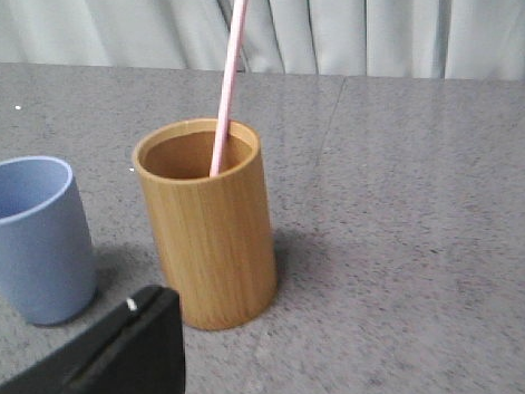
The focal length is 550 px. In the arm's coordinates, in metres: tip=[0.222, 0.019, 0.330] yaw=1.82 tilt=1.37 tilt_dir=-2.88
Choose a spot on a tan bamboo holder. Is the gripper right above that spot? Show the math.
Tan bamboo holder: pixel (208, 221)
Where the gripper would land: below the picture
Error right in the picture: about -0.098 m
Error up in the picture: about 0.195 m
Picture right, in the arm's axes = (cos(yaw), sin(yaw)) = (cos(1.82), sin(1.82)) = (-0.247, 0.969)
Picture up, in the arm's axes = (-sin(yaw), cos(yaw)) = (-0.969, -0.247)
Move = error right * picture right + error up * picture up = -0.098 * (-0.247, 0.969) + 0.195 * (-0.969, -0.247) = (-0.165, -0.143) m
New position = tip + move = (0.222, 0.019) + (-0.165, -0.143) = (0.057, -0.124) m
Length of the move = sqrt((-0.165)^2 + (-0.143)^2) = 0.218 m
Lined up (within 0.02 m)? 0.218 >= 0.02, so no
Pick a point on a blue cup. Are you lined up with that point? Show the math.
Blue cup: pixel (42, 252)
Where the gripper would land: below the picture
Error right in the picture: about -0.213 m
Error up in the picture: about 0.200 m
Picture right, in the arm's axes = (cos(yaw), sin(yaw)) = (cos(1.82), sin(1.82)) = (-0.247, 0.969)
Picture up, in the arm's axes = (-sin(yaw), cos(yaw)) = (-0.969, -0.247)
Move = error right * picture right + error up * picture up = -0.213 * (-0.247, 0.969) + 0.200 * (-0.969, -0.247) = (-0.141, -0.256) m
New position = tip + move = (0.222, 0.019) + (-0.141, -0.256) = (0.081, -0.237) m
Length of the move = sqrt((-0.141)^2 + (-0.256)^2) = 0.292 m
Lined up (within 0.02 m)? 0.292 >= 0.02, so no
